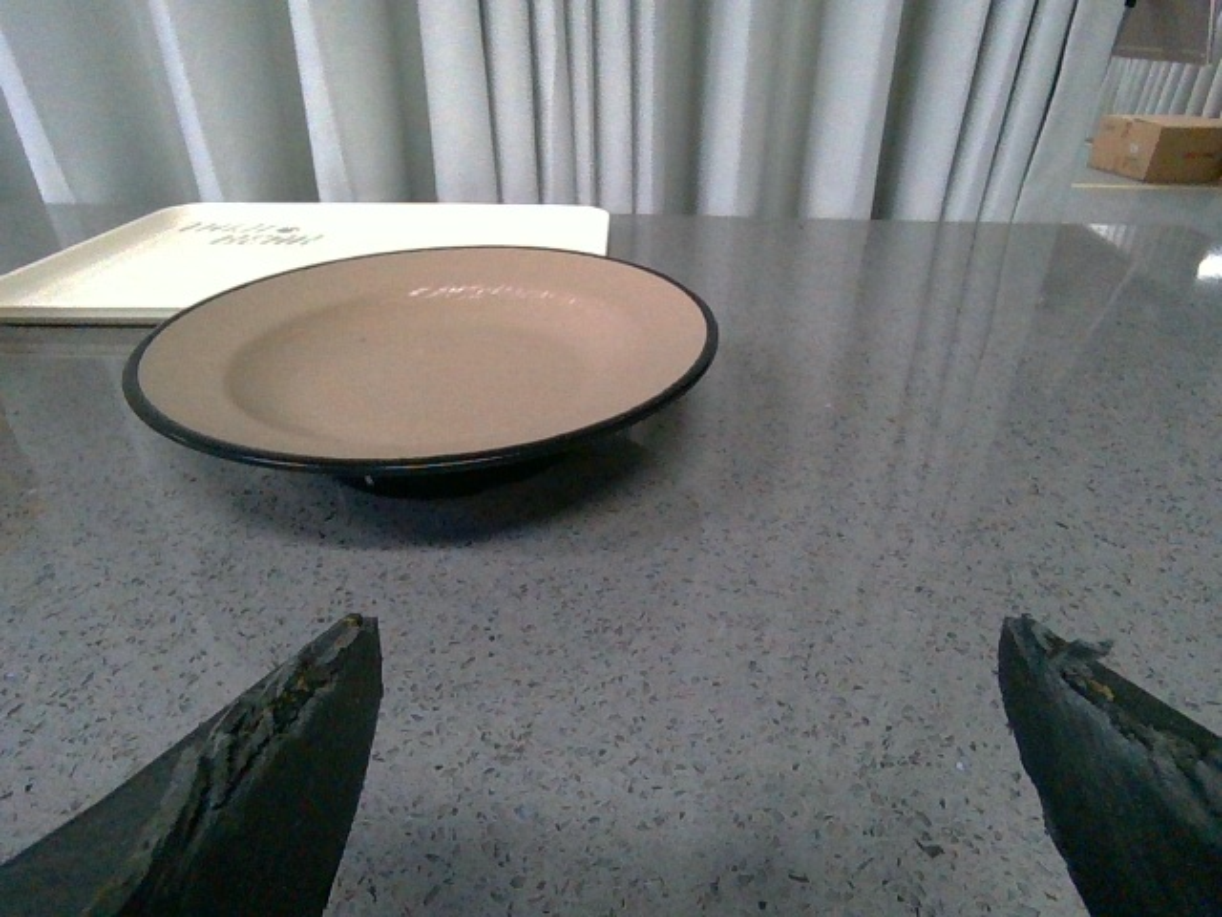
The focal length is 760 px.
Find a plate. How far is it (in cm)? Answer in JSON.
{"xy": [430, 362], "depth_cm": 35.0}
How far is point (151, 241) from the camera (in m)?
0.592
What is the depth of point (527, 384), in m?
0.332
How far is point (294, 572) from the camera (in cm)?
24.7
